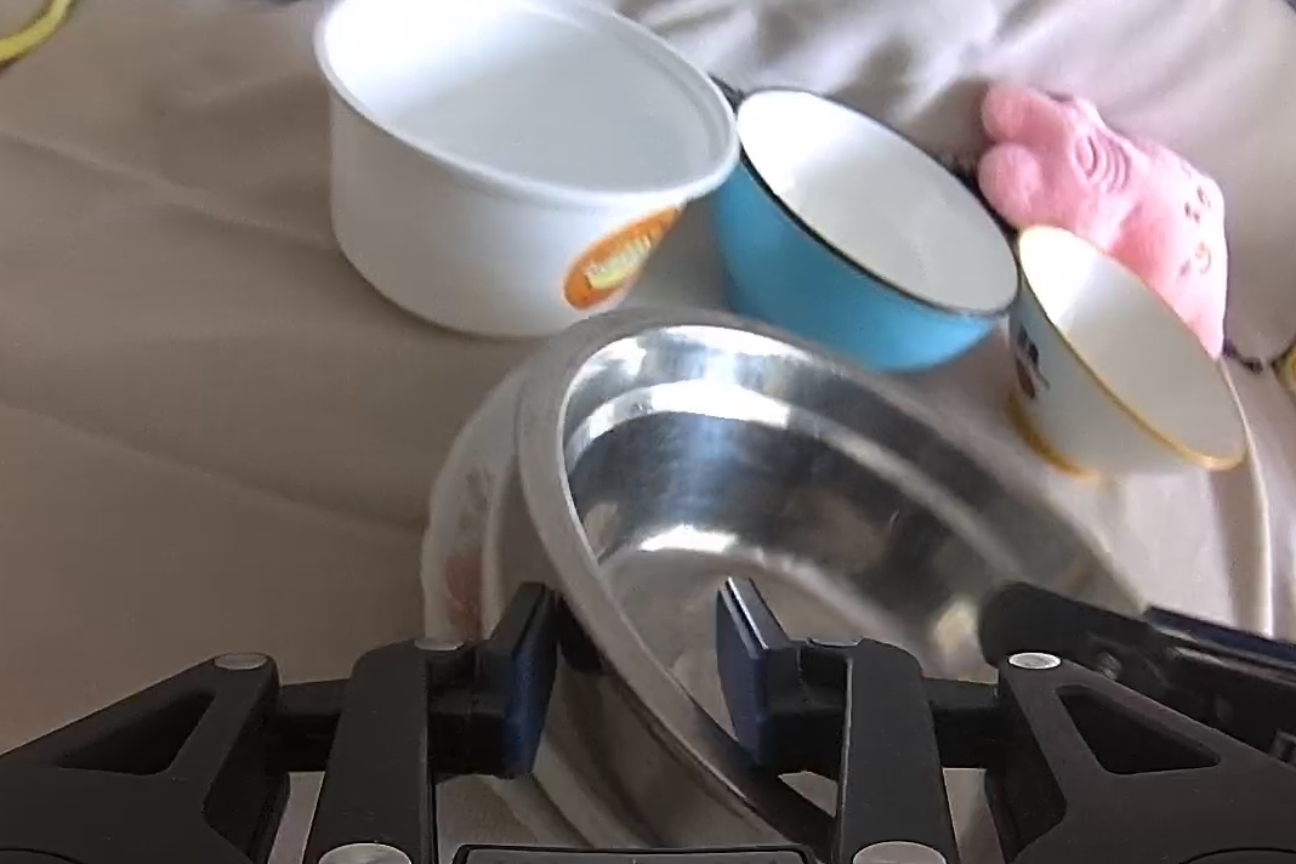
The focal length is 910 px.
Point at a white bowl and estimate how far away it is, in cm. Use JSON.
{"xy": [522, 142], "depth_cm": 35.8}
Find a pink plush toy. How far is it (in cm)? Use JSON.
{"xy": [1055, 164], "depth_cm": 53.2}
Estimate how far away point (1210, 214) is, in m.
0.556
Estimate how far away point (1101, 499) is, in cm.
39.9
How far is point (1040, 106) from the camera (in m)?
0.546
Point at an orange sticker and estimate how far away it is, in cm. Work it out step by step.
Pixel: (610, 262)
Edges: (566, 298), (680, 213)
Span in pixels = √((680 − 566)² + (298 − 213)²) = 142 px
True span ≈ 4.7 cm
Depth = focal length × true span ÷ span in pixels = 910 × 4.7 ÷ 142 = 30.1 cm
